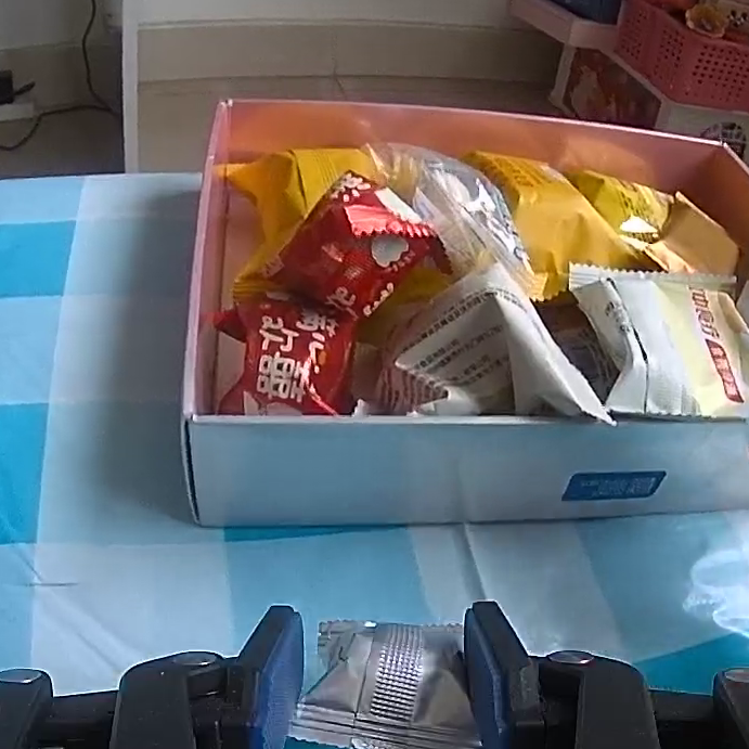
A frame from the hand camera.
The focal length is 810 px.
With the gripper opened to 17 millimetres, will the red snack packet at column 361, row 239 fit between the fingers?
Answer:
no
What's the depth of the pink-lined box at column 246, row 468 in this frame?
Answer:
~215 millimetres
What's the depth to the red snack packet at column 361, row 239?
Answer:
~219 millimetres
